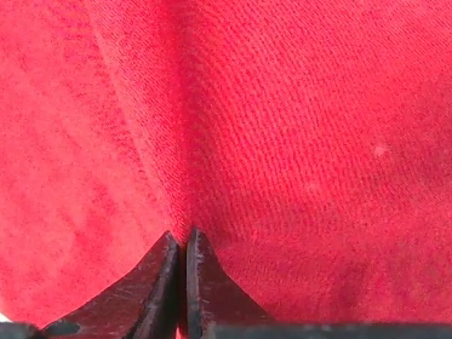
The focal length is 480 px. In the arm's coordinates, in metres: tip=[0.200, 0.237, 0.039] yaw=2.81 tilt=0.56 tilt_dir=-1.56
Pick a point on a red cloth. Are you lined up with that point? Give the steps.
Red cloth: at (330, 81)
Spot straight below the gripper: (203, 208)
Gap right in the picture ~ 0.041 m
Gap up in the picture ~ 0.047 m
Picture right, in the arm's axes = (cos(yaw), sin(yaw)) = (cos(2.81), sin(2.81)) = (-0.946, 0.326)
Picture up, in the arm's axes = (-sin(yaw), cos(yaw)) = (-0.326, -0.946)
Move = gap right * picture right + gap up * picture up = 0.041 * (-0.946, 0.326) + 0.047 * (-0.326, -0.946) = (-0.054, -0.031) m
Target = tip + move = (0.200, 0.237) + (-0.054, -0.031) = (0.146, 0.206) m
Length of the move = sqrt((-0.054)**2 + (-0.031)**2) = 0.062 m
Lined up (within 0.02 m)? 0.062 >= 0.02, so no
